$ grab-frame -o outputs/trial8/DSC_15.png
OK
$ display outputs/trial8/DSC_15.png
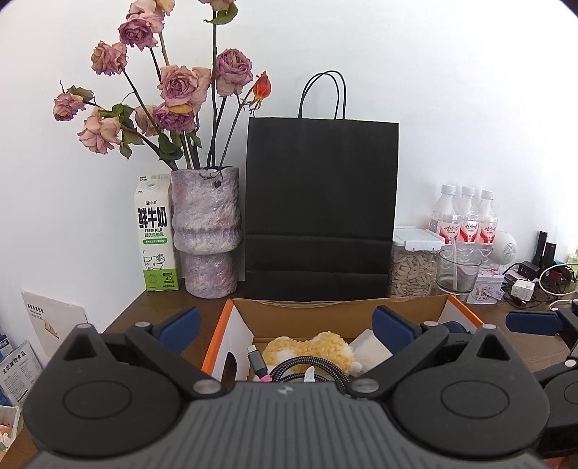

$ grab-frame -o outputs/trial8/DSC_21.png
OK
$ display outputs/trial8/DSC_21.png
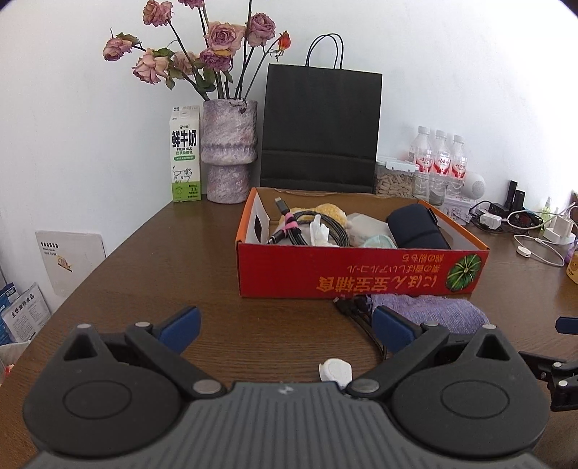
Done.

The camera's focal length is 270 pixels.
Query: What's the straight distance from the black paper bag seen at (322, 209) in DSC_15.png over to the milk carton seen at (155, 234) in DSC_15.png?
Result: 31.4 cm
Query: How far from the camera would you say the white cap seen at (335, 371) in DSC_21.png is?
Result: 19.6 cm
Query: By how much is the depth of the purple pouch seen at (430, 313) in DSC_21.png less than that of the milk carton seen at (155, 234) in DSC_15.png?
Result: 25.6 cm
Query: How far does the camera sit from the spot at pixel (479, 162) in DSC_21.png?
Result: 65.3 cm
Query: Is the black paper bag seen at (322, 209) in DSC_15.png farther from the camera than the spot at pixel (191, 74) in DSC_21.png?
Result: no
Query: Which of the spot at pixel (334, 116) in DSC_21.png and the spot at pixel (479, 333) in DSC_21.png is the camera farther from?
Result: the spot at pixel (334, 116) in DSC_21.png
